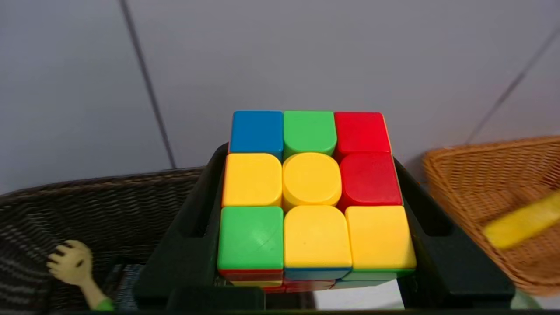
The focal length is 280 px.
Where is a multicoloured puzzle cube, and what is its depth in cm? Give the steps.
Position in the image: (316, 233)
Opposite edges: (222, 202), (402, 202)
Size in the image = 402 - 222 = 180 px
True size: about 5.7 cm
Depth = focal length * true size / size in the image = 280 * 5.7 / 180 = 8.9 cm
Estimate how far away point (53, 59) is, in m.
0.21
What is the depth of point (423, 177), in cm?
46.1
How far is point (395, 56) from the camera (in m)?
0.28
